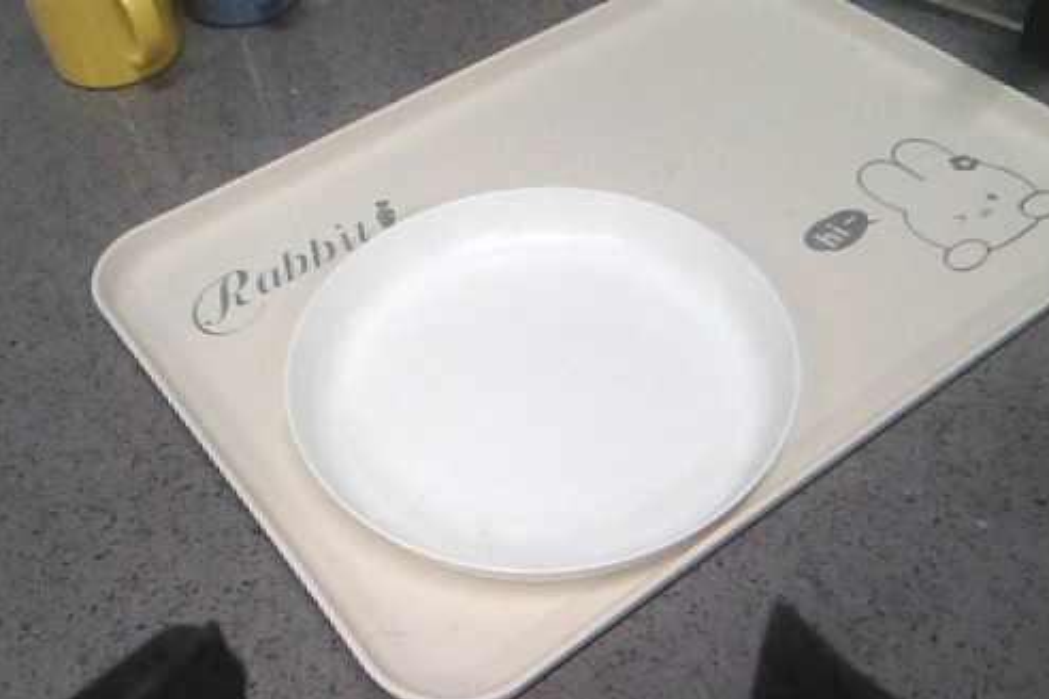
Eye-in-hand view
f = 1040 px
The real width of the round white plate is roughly 18.2 cm.
